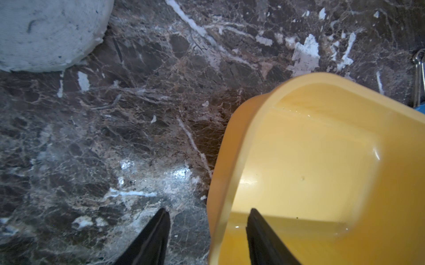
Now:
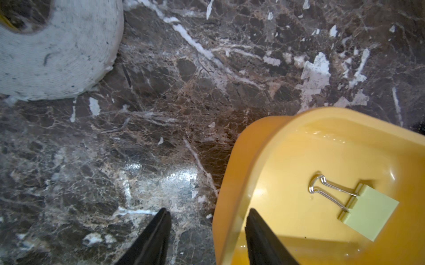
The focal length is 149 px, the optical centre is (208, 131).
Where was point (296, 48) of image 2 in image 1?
[288, 29]
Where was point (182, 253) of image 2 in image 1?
[176, 236]
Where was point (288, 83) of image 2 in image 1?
[280, 63]
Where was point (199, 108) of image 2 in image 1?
[193, 86]
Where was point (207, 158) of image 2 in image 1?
[201, 137]
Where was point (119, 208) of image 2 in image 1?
[111, 189]
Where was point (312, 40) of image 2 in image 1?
[303, 22]
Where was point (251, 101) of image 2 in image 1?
[244, 80]
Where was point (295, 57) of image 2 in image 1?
[286, 38]
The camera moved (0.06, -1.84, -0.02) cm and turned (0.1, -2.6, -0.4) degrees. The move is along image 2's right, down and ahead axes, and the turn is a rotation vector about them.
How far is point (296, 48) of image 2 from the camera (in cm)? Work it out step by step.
Match in image 1: (288, 29)
Lens distortion: small, but non-square pixels can throw off triangulation
Estimated depth ≈ 14.2 cm
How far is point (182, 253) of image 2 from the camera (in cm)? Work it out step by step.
Match in image 1: (176, 236)
Lens distortion: small, but non-square pixels can throw off triangulation
Estimated depth ≈ 16.1 cm
